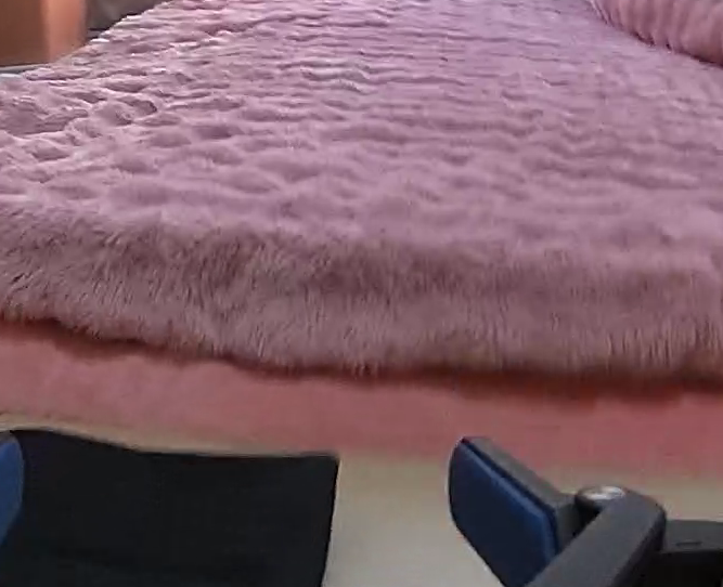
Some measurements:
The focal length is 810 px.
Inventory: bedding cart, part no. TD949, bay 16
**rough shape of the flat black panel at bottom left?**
roughly rectangular

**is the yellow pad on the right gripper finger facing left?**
it faces left, but it's blue, not yellow

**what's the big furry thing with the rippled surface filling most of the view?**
a fluffy pink blanket

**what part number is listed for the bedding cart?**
TD949

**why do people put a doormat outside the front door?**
So people can wipe dirt off their shoes before coming in.

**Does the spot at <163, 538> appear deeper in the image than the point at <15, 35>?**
no

